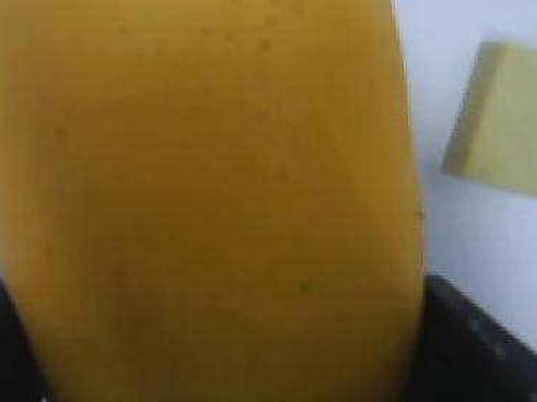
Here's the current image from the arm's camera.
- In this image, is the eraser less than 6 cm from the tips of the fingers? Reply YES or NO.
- NO
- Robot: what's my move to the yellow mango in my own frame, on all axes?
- 0.4 cm to the left / 4.5 cm up / 3.1 cm back
